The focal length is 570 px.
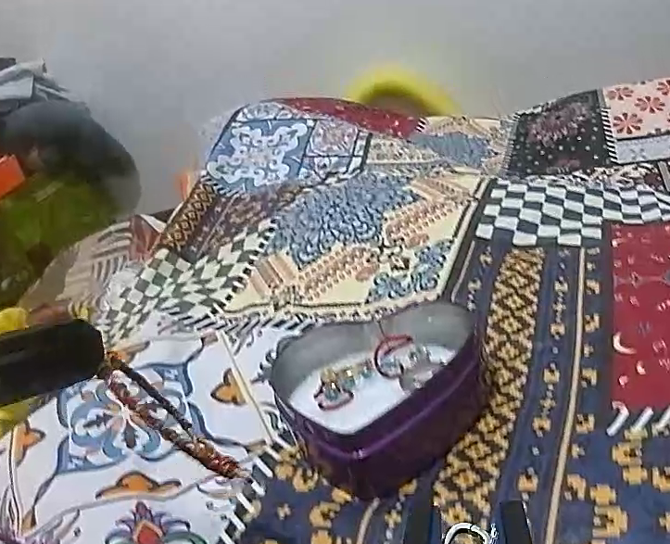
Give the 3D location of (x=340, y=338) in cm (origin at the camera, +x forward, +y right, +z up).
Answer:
(29.0, 0.3, -3.4)

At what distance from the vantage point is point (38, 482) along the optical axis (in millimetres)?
253

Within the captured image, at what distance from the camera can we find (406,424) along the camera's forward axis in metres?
0.213

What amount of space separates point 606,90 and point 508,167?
0.675 feet

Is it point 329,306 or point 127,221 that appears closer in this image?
point 329,306

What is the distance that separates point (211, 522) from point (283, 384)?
2.89 inches

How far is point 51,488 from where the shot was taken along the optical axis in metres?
0.248

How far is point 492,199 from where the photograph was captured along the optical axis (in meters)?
0.411

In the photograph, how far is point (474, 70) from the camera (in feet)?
4.664

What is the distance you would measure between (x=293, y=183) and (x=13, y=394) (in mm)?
592

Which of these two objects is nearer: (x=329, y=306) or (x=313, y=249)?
(x=329, y=306)

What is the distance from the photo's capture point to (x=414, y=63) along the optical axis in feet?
4.792

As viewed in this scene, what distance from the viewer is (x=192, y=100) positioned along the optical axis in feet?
5.550

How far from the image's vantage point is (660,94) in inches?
26.66

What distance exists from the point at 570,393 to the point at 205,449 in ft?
0.589

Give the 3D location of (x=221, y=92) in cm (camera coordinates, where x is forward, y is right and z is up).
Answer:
(165.5, -35.4, 54.5)

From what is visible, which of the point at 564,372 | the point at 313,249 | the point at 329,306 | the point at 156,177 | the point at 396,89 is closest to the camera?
the point at 564,372
